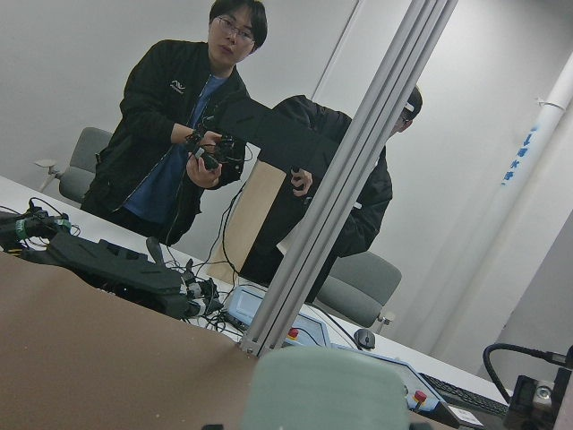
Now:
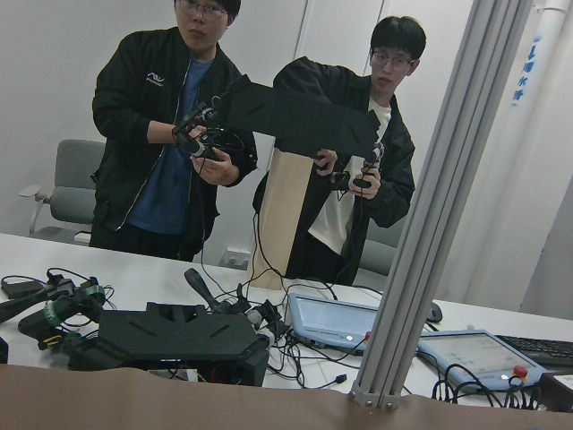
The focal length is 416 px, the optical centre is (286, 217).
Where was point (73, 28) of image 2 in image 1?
[123, 34]
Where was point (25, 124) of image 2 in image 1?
[59, 107]
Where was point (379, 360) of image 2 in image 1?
[265, 314]
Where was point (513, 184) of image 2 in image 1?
[491, 258]
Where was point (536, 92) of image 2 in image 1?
[526, 177]
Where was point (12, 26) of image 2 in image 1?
[71, 21]
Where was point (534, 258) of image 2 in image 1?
[497, 332]
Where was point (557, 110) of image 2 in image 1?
[541, 197]
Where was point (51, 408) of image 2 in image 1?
out of view
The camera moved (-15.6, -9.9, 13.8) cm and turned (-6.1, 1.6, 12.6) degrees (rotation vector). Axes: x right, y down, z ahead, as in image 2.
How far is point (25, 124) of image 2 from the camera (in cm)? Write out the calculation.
Same point in image 1: (59, 107)
Lens distortion: small
Without the rotation = (59, 107) rotated by (6.1, -1.6, -12.6) degrees = (13, 113)
Parallax in x = 13 - 25 = -12 px
Pixels from centre = 13 - 286 = -273 px
Depth = (focal length * move right - pixels from centre * move ahead) / parallax = (416 * (-15.6) - (-273) * 13.8) / (-12) = (-6489.6 - (-3767.4)) / (-12) = -2722.2 / (-12) = 226.8 cm
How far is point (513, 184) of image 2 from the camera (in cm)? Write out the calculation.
Same point in image 1: (491, 258)
Lens distortion: small
Without the rotation = (491, 258) rotated by (6.1, -1.6, -12.6) degrees = (476, 170)
Parallax in x = 476 - 513 = -37 px
Pixels from centre = 476 - 286 = 190 px
Depth = (focal length * move right - pixels from centre * move ahead) / parallax = (416 * (-15.6) - 190 * 13.8) / (-37) = (-6489.6 - 2622) / (-37) = -9111.6 / (-37) = 246.3 cm
